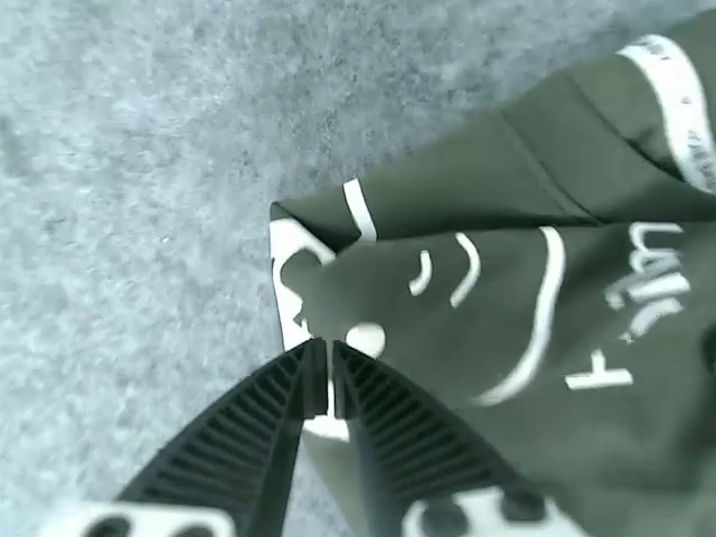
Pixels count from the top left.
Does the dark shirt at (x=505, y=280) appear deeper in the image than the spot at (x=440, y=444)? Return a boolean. True
